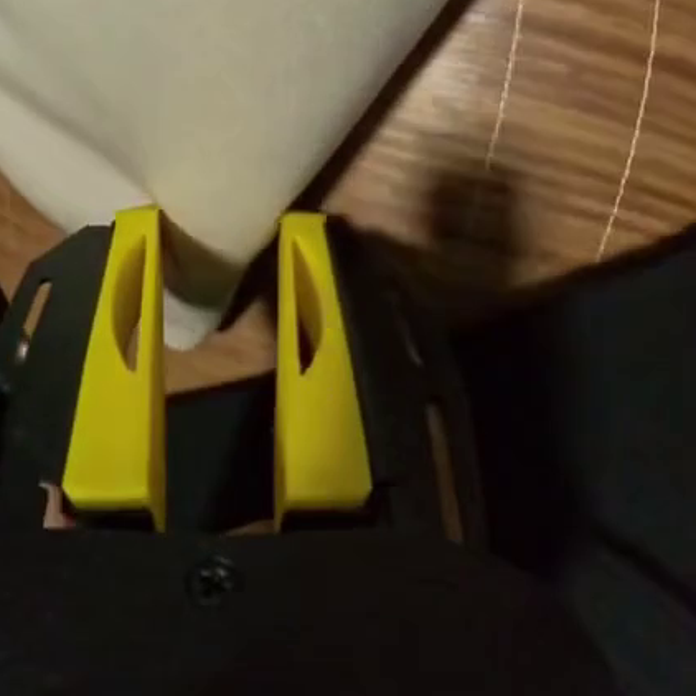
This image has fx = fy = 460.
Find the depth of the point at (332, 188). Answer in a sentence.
Seen from the camera, the point at (332, 188) lies at a depth of 17.6 cm.
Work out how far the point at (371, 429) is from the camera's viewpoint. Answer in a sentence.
The point at (371, 429) appears at a camera distance of 7.7 cm.
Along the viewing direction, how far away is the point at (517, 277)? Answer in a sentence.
The estimated depth of the point at (517, 277) from the camera is 17.8 cm.
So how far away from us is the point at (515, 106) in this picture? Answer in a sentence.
The point at (515, 106) sits 14.8 cm from the camera.
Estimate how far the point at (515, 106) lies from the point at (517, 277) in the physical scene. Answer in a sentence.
In the real scene, the point at (517, 277) and the point at (515, 106) are separated by 6.4 cm, point to point.
